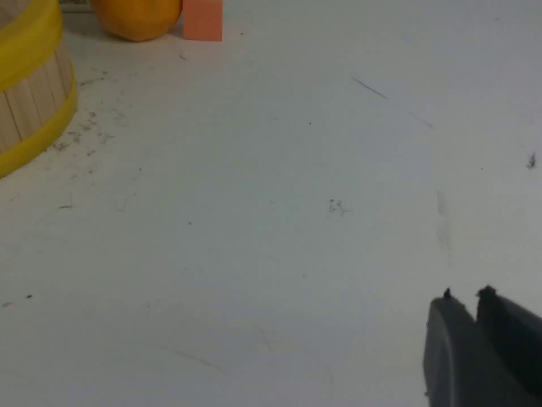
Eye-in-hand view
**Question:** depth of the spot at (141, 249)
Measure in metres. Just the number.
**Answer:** 0.286

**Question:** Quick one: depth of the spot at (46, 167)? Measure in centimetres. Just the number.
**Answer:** 33.4

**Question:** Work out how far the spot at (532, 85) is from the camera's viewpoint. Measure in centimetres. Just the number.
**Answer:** 45.2

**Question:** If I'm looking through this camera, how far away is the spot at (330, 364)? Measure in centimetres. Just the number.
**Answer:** 23.9

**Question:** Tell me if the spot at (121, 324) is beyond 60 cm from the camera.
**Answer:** No.

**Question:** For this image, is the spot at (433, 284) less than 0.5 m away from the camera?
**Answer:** Yes.

